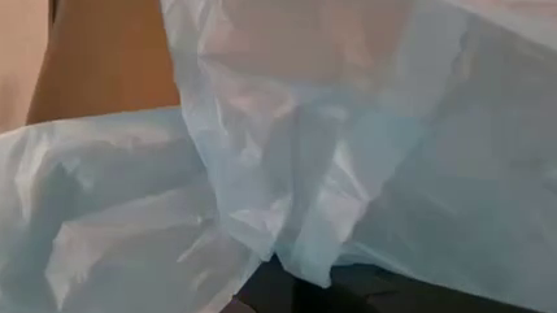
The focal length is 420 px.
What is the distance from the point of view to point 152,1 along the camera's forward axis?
15.40 inches

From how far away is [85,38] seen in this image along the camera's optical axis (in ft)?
1.350

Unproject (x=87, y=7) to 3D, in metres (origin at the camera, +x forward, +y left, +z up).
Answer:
(0.417, 0.190, 0.148)

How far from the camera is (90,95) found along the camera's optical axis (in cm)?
39.8

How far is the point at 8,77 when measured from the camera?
1537 millimetres

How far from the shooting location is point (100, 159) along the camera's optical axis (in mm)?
169

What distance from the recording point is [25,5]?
5.118ft

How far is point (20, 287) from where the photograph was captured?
0.161m

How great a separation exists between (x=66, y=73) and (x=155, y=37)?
0.106 m

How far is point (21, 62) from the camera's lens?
152.6cm

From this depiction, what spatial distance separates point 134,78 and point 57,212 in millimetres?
239

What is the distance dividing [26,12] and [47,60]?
1.403m

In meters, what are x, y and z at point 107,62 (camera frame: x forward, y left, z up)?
(0.398, 0.164, 0.089)

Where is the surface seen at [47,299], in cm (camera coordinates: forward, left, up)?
(16.0, 9.4, -5.8)

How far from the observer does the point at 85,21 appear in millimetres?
415
